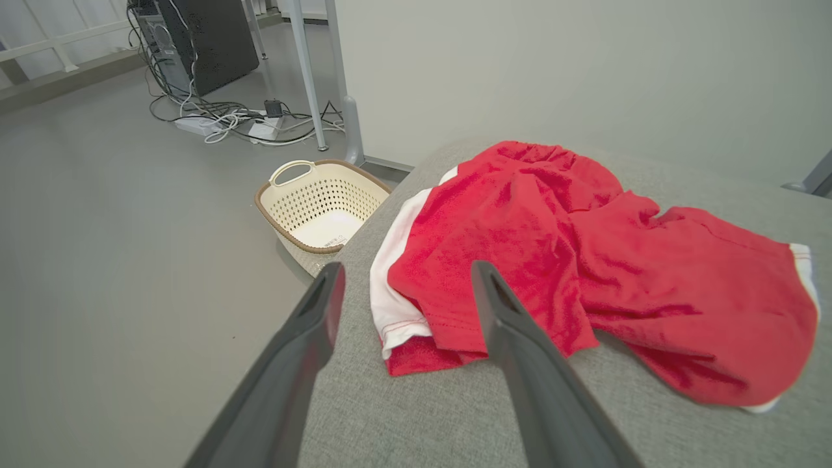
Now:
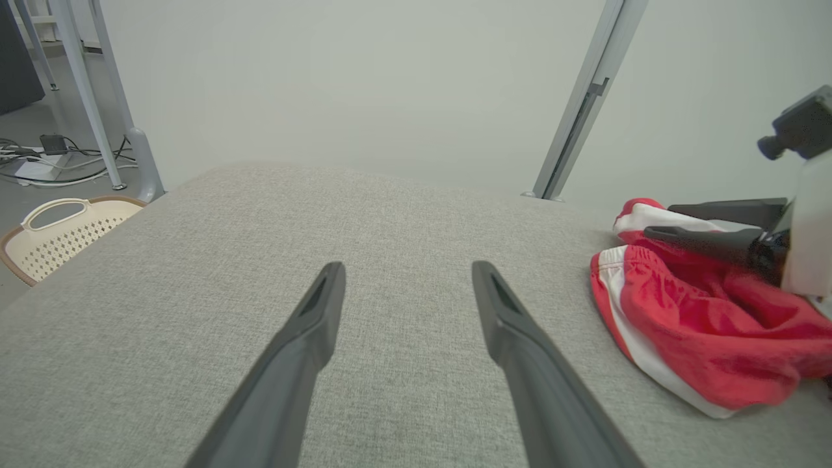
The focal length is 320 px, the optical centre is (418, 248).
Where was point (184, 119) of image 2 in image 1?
[392, 87]
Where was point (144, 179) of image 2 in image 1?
[350, 143]
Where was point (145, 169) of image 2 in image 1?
[352, 135]
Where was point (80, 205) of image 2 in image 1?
[308, 167]
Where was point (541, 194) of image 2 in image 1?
[813, 187]
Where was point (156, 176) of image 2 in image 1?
[359, 141]
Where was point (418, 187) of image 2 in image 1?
[700, 181]
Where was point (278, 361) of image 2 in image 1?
on the gripper
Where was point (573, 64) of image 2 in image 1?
out of view
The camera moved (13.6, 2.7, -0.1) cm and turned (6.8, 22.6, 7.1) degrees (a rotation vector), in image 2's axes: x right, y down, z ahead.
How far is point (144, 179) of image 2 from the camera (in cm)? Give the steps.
Match in image 1: (350, 143)
Lens distortion: too large to triangulate
Depth by eye ≈ 79.9 cm
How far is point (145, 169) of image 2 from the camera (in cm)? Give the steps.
Match in image 1: (352, 135)
Lens distortion: too large to triangulate
Depth by eye ≈ 78.5 cm
